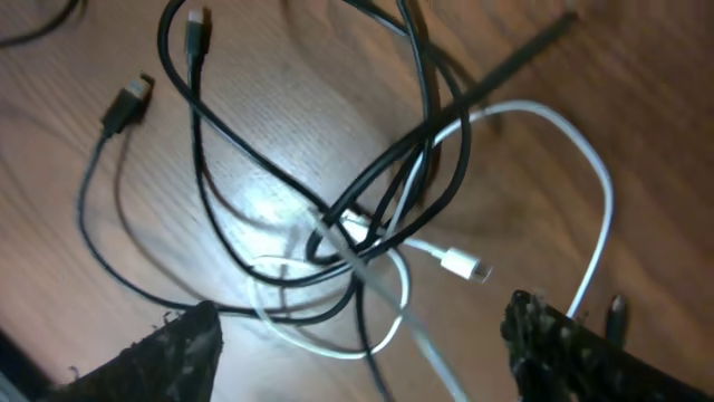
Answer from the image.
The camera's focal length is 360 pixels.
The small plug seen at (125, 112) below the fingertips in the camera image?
No.
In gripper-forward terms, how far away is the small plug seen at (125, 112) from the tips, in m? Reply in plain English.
The axial distance from the jaws to the small plug seen at (125, 112) is 0.168m.
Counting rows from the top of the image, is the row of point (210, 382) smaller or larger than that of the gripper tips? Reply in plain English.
The row number is larger for point (210, 382).
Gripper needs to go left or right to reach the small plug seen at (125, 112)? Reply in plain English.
To bring the tool in line with the small plug seen at (125, 112), nudge it left.
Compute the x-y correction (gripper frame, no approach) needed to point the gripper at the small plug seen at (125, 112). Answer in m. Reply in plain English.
In the gripper frame, pointing the fingers straight at the small plug seen at (125, 112) calls for a shift of 0.152m to the left and 0.025m up.
